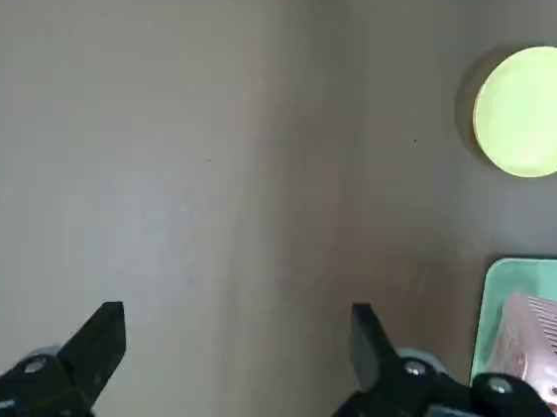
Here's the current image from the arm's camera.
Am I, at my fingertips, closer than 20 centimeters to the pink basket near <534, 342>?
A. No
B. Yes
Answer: A.
